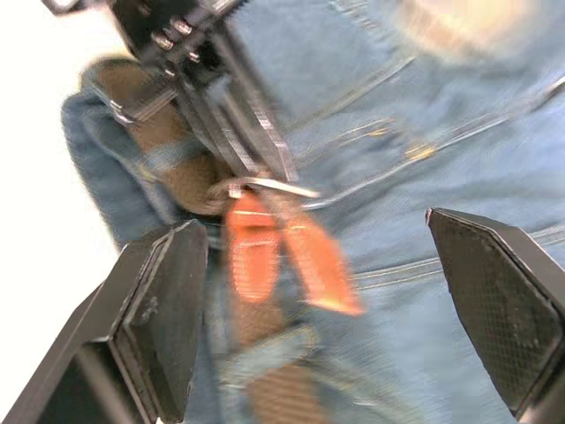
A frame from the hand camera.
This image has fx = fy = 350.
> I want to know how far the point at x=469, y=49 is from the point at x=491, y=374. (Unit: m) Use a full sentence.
The point at x=491, y=374 lies at a distance from the point at x=469, y=49 of about 0.332 metres.
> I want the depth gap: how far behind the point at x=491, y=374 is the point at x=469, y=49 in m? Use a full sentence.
Seen from the camera, the point at x=469, y=49 lies further off than the point at x=491, y=374 by about 0.245 metres.
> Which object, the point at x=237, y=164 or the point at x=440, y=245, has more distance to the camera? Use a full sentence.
As for the point at x=237, y=164 and the point at x=440, y=245, the farther away is the point at x=237, y=164.
